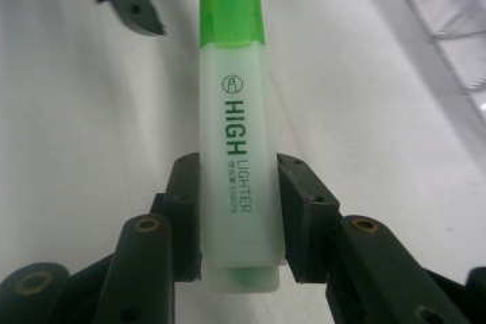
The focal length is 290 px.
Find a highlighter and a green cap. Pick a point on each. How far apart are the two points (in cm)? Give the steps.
Highlighter: at (240, 204), depth ≈ 8.3 cm
Green cap: at (230, 16), depth ≈ 8.8 cm
Offset across the image ≈ 5.6 cm
Depth offset = 8.8 - 8.3 = 0.5 cm
Straight-line distance = sqrt(offset across the image^2 + depth offset^2) = sqrt(5.6^2 + 0.5^2) = 5.6 cm
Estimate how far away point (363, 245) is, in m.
0.062
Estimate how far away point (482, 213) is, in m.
0.154
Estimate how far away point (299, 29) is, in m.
0.188
